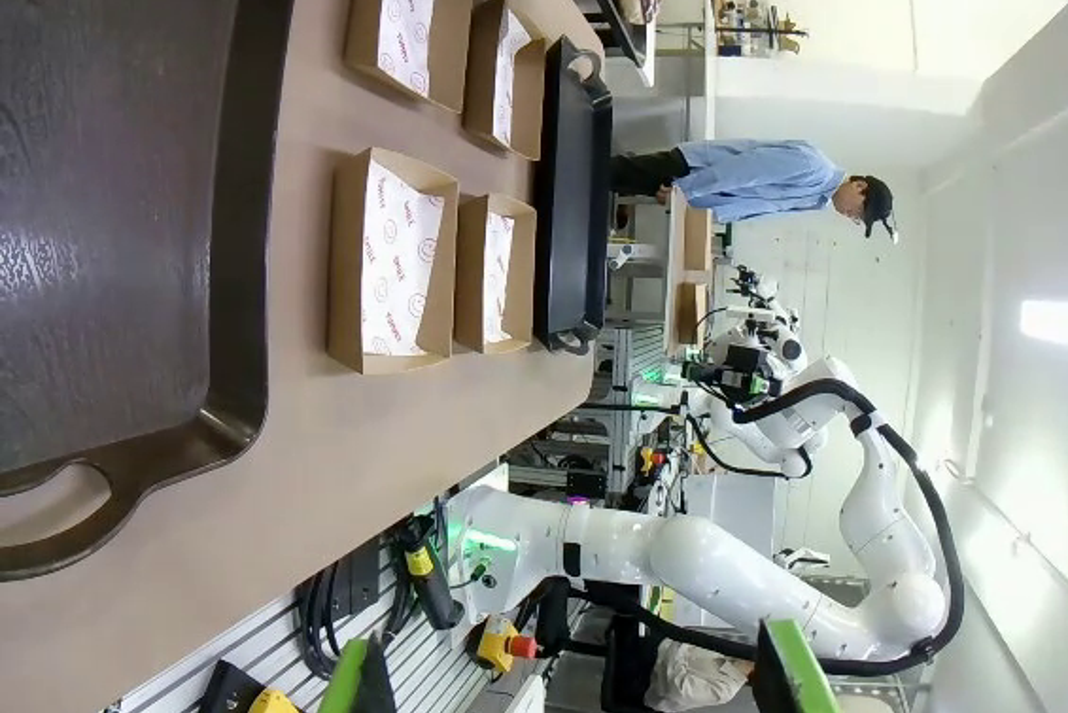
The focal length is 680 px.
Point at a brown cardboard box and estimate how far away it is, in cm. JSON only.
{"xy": [522, 331], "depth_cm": 74.2}
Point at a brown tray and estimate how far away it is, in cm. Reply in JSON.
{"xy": [140, 53], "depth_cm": 22.8}
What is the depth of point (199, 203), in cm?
28.8
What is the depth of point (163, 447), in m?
0.27
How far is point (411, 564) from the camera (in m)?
0.81
